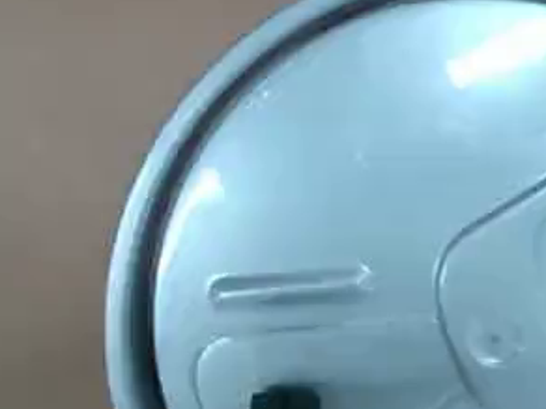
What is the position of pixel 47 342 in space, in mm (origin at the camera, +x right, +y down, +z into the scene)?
(-117, 72, 393)

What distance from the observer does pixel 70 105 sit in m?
0.376

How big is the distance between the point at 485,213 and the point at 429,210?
12mm

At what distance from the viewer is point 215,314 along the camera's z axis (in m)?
0.162

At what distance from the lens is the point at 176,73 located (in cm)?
36.5

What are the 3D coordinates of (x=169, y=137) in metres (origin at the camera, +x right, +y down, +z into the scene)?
(-0.022, -0.015, 0.157)

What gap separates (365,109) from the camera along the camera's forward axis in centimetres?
15.2

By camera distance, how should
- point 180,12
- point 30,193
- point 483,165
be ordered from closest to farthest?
point 483,165, point 180,12, point 30,193

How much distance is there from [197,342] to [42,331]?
0.834ft

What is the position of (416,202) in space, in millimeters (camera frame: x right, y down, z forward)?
(30, 0, 152)

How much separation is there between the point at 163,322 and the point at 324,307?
36mm

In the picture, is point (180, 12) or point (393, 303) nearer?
point (393, 303)

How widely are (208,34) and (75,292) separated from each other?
0.150 meters

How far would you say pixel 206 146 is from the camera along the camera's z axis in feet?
0.519

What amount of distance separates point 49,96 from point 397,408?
0.280 meters

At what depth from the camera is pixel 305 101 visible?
0.154m

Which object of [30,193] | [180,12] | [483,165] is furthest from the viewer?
[30,193]

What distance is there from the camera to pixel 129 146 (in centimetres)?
37.3

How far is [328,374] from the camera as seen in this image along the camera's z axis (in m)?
0.159

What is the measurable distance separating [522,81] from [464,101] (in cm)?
1.2

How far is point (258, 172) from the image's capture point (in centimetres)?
15.7

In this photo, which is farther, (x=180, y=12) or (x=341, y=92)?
(x=180, y=12)
